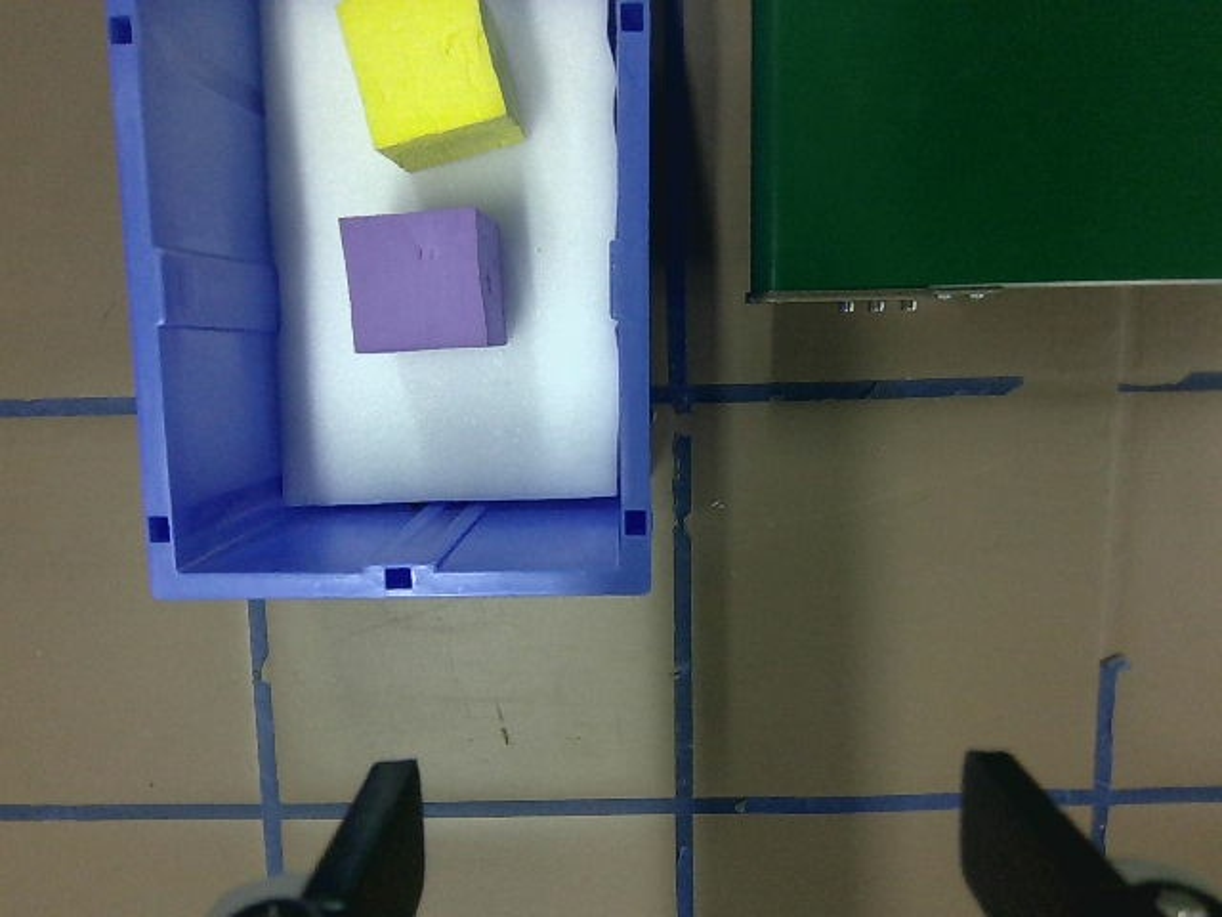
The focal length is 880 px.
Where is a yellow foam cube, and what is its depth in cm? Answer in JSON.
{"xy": [422, 56], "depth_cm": 37.1}
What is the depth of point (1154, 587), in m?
0.487
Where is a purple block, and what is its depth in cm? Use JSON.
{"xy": [422, 268], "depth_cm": 38.2}
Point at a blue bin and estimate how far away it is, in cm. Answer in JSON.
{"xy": [226, 539], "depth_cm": 39.5}
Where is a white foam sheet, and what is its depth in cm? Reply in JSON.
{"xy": [510, 421], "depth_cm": 45.1}
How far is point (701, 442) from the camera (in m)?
0.483
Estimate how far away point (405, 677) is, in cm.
50.6
